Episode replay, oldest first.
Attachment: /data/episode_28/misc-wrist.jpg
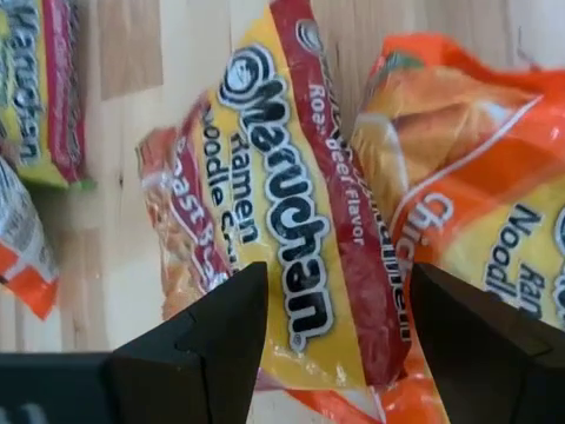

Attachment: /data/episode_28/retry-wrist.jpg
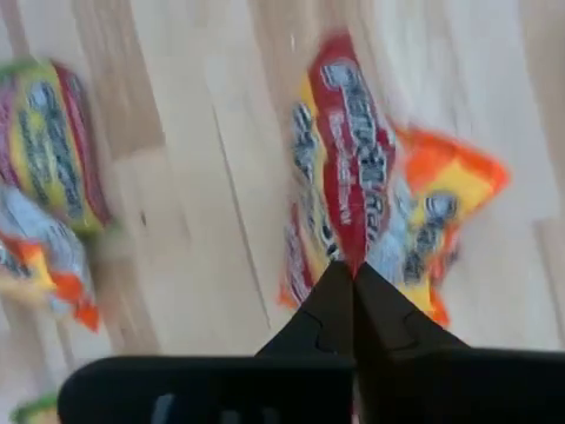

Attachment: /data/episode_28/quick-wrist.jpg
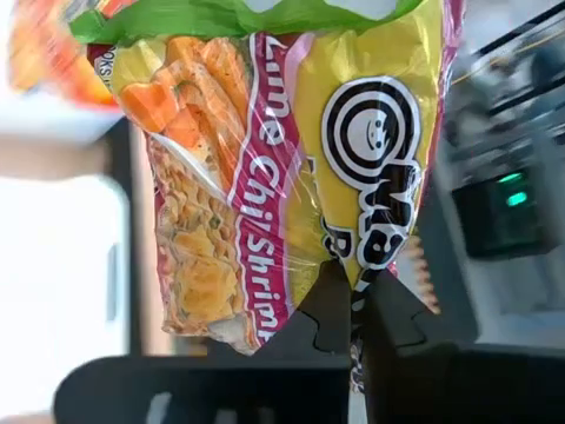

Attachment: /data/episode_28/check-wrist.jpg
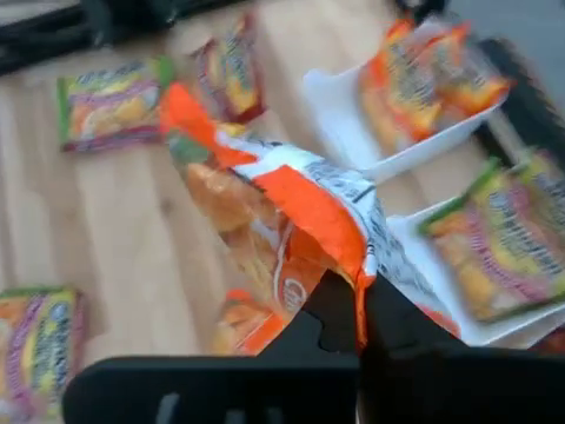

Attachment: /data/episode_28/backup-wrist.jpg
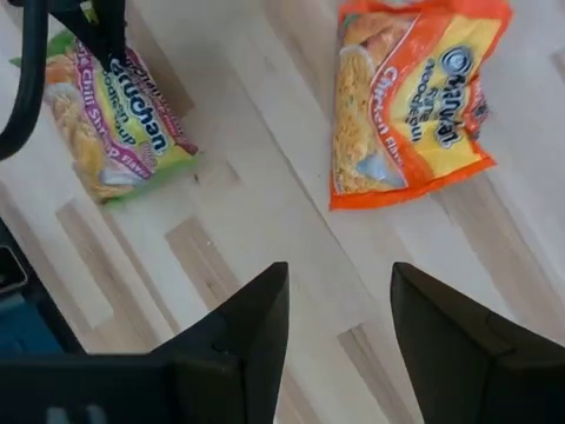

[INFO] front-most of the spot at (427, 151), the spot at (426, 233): the spot at (427, 151)
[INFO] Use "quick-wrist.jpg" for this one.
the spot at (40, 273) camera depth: 28.8 cm
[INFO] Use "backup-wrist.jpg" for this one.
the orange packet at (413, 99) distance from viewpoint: 24.0 cm
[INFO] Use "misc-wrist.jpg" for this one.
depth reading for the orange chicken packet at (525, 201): 9.9 cm
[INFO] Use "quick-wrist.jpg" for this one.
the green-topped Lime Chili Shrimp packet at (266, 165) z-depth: 10.1 cm
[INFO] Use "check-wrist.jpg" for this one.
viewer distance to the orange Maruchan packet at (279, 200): 10.2 cm
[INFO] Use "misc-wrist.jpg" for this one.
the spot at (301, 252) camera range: 10.4 cm
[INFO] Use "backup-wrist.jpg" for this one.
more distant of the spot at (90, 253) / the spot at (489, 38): the spot at (90, 253)
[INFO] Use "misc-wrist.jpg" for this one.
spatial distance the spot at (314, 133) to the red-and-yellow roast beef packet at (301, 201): 2.1 cm
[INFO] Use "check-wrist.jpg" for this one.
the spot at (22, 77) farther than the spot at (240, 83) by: 9.0 cm
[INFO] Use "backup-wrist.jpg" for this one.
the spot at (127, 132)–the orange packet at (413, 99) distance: 20.5 cm
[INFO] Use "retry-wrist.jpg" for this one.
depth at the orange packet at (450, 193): 22.2 cm
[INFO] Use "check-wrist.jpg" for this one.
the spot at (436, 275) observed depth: 41.2 cm
